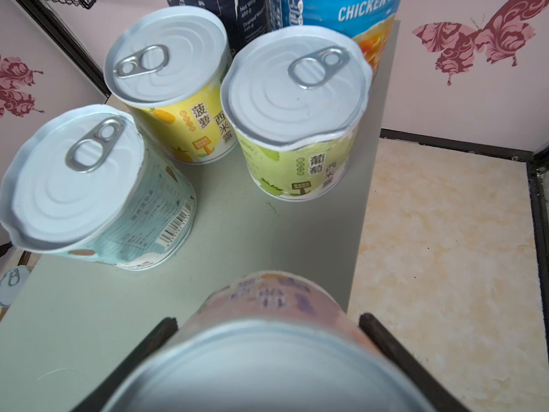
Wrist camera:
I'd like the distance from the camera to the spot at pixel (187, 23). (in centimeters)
13.9 centimeters
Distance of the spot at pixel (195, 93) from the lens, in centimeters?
12.2 centimeters
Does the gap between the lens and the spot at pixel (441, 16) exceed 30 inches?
no
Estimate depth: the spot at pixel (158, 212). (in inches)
5.0 inches
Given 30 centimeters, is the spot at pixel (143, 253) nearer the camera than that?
yes
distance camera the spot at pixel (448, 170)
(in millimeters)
525 millimeters
